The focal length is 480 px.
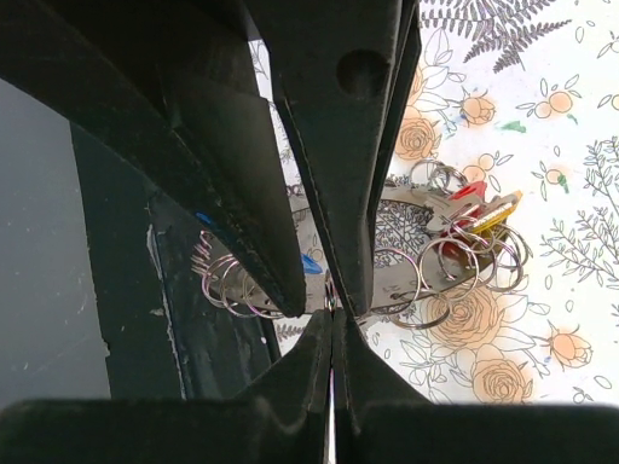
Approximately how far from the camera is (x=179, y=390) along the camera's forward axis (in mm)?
300

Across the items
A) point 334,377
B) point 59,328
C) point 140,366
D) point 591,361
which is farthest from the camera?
point 59,328

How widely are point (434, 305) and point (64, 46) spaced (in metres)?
0.224

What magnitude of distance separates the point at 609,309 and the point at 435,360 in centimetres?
9.0

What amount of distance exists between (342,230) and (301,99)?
35 millimetres

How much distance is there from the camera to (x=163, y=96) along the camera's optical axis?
0.076 meters

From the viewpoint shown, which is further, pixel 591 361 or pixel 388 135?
pixel 591 361

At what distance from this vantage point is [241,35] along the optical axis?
0.112m

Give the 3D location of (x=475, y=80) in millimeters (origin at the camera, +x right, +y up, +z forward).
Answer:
(97, 89, 277)

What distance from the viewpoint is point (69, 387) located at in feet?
1.090

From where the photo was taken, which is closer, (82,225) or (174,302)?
(174,302)

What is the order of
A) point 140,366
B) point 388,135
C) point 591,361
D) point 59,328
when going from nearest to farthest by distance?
point 388,135, point 591,361, point 140,366, point 59,328

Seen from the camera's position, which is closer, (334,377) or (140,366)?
(334,377)

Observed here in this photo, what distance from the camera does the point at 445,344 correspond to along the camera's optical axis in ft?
0.817

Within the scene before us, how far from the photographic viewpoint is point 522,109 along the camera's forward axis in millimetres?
263

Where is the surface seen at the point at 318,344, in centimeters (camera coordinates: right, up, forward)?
(0.2, -2.6, 10.7)

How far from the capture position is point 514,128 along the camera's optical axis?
0.262 meters

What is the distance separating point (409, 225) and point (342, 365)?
187 mm

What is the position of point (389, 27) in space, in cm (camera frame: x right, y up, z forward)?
(1.1, 2.8, 6.6)

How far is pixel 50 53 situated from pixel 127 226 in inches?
11.50

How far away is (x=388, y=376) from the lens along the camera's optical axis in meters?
0.088

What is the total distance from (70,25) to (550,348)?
9.51 inches

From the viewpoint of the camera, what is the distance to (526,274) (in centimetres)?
24.3
